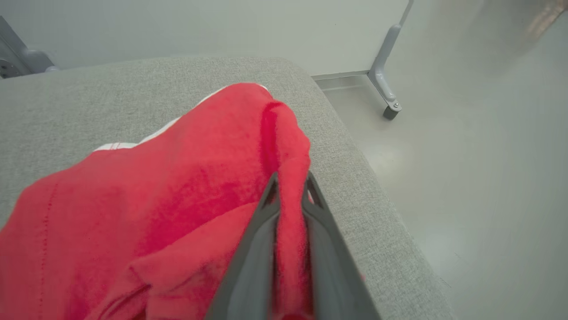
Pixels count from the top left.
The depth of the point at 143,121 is 0.203 metres.
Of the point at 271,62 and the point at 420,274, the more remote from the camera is the point at 271,62.
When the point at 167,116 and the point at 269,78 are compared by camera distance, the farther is the point at 269,78.
